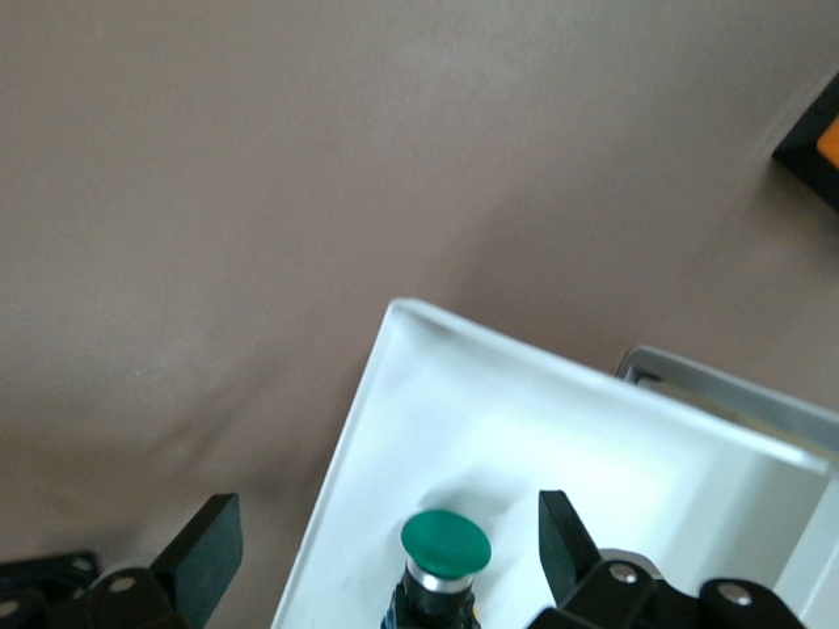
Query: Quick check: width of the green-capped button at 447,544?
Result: 35mm
